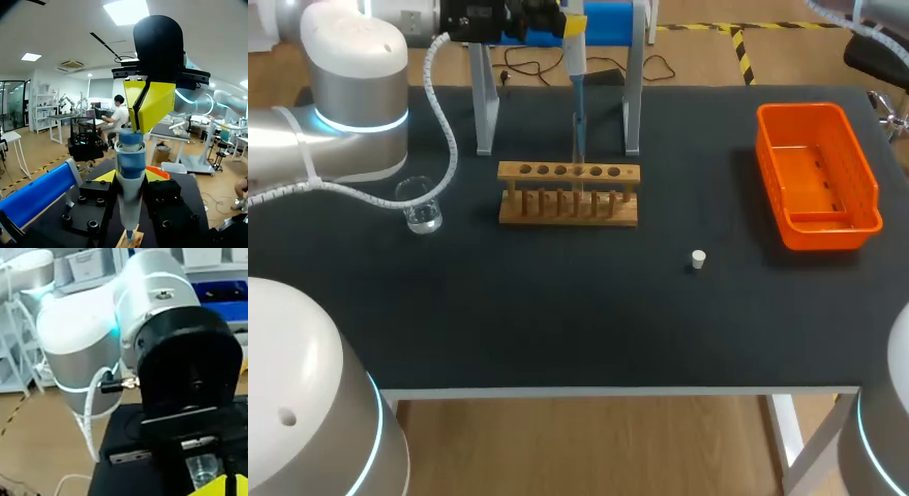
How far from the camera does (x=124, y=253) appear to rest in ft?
5.487

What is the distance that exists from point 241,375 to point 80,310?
199.2cm

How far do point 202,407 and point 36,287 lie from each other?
1.804ft

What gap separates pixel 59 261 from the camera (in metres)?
1.869

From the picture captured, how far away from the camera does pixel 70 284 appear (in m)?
1.969

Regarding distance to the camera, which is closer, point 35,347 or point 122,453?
point 122,453

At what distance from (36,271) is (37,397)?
2.212 m

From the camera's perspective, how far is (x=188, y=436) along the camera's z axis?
0.166m

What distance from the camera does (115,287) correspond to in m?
0.321

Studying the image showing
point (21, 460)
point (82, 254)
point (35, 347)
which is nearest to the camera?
point (82, 254)

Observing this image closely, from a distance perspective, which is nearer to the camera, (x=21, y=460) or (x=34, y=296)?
(x=34, y=296)

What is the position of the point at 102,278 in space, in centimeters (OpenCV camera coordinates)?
(-20.1, -67.6, 182.5)

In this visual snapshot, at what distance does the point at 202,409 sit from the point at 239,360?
0.166 feet

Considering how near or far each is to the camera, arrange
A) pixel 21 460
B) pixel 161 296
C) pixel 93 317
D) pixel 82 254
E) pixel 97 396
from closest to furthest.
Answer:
pixel 161 296 < pixel 93 317 < pixel 97 396 < pixel 82 254 < pixel 21 460

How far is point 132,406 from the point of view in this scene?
836 millimetres

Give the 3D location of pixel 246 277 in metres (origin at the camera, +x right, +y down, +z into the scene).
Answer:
(1.024, -0.874, 1.977)

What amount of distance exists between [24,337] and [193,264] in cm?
187.7

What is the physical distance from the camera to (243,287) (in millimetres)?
1876

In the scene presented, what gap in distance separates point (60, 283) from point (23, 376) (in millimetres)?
1193

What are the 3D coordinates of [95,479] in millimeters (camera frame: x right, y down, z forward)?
(-94, 275, 639)

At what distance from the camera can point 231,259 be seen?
4.929 ft

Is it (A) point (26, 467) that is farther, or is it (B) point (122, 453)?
(A) point (26, 467)

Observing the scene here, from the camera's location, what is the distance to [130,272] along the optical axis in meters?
0.306
